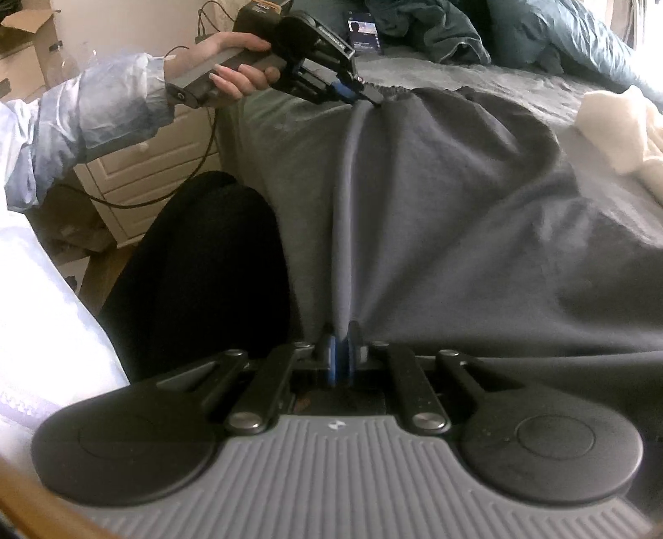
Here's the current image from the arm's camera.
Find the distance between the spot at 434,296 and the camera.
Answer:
It's roughly 0.15 metres from the lens.
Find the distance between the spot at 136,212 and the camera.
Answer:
It's roughly 0.83 metres from the lens.
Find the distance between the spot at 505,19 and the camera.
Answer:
It's roughly 0.45 metres from the lens.
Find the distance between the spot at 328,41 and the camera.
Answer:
It's roughly 0.27 metres from the lens.
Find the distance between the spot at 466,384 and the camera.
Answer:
It's roughly 0.07 metres from the lens.
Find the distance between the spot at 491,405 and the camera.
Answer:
It's roughly 0.06 metres from the lens.
